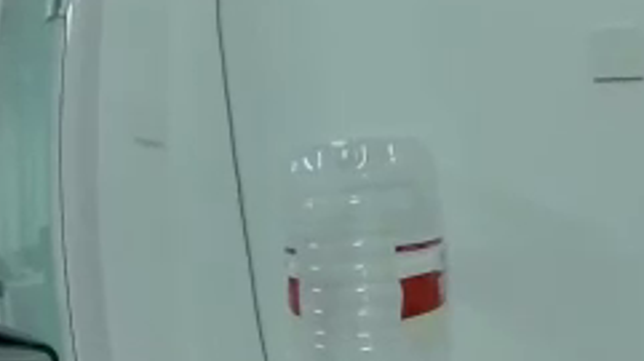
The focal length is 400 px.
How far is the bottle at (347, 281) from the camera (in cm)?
57.0
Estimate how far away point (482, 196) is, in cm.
68.0
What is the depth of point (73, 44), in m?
0.775
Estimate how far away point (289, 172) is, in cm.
59.5
